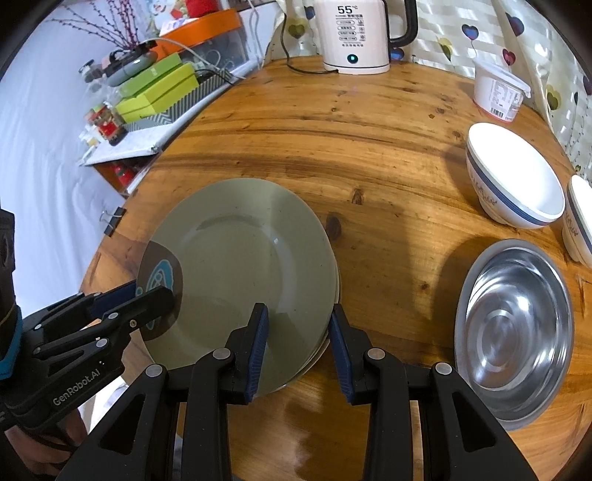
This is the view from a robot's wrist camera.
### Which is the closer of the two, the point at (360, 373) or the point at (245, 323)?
point at (360, 373)

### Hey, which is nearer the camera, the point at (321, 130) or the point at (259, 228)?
point at (259, 228)

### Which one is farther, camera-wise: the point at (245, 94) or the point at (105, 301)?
point at (245, 94)

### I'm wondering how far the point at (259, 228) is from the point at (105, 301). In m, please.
0.132

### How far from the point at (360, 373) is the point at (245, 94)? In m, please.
0.481

